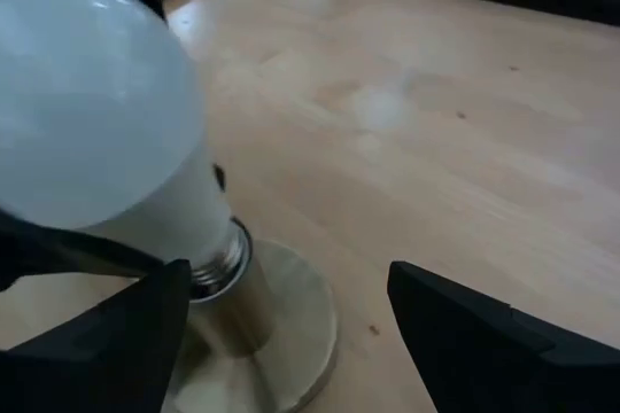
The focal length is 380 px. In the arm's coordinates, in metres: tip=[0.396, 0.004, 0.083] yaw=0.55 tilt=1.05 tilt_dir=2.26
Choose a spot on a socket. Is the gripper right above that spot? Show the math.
Socket: at (254, 316)
Where the gripper would land: (320, 354)
Offset right in the image ≈ -0.023 m
Offset up in the image ≈ 0.008 m
Image right, in the arm's axes = (cos(yaw), sin(yaw)) = (cos(0.55), sin(0.55)) = (0.853, 0.523)
Image up, in the arm's axes = (-sin(yaw), cos(yaw)) = (-0.523, 0.853)
Move = offset right × image right + offset up × image up = -0.023 × (0.853, 0.523) + 0.008 × (-0.523, 0.853) = (-0.024, -0.005) m
Target = tip + move = (0.396, 0.004) + (-0.024, -0.005) = (0.372, -0.001) m
Distance to move = √((-0.024)² + (-0.005)²) = 0.025 m
Lined up (within 0.02 m)? 0.025 ≥ 0.02, so no
